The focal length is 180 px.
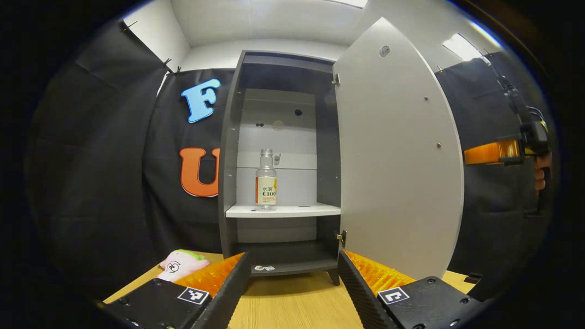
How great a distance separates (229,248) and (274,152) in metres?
0.457

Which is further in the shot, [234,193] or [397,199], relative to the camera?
[234,193]

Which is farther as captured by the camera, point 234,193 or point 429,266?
point 234,193

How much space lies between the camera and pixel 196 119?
2.873 feet

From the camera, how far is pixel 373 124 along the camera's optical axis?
368 mm

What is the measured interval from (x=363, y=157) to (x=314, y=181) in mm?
360

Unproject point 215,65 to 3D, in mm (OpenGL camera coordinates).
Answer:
(-673, 994, -1190)

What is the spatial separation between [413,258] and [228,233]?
45.0cm

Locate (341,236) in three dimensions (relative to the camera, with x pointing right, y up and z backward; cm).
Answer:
(14.3, -23.7, -45.1)

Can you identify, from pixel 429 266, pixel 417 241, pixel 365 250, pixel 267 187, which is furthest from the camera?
pixel 267 187

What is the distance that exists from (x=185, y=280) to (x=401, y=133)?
14.97 inches

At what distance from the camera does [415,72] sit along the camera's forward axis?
8.71 inches

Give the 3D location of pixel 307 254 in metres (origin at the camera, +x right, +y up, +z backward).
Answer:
(0.049, -0.345, -0.519)

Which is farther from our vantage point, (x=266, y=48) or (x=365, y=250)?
(x=266, y=48)

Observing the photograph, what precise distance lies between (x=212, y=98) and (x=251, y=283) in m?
1.095

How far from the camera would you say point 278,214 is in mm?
436

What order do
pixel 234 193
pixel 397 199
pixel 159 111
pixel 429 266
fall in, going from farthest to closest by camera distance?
pixel 159 111, pixel 234 193, pixel 397 199, pixel 429 266

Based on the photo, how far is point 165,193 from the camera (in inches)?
29.80

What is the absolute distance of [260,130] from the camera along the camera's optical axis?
0.722 meters

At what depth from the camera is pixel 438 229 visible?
0.585ft

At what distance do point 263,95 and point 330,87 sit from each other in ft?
1.036

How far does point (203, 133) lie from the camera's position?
0.869 m

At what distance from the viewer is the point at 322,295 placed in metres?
0.395
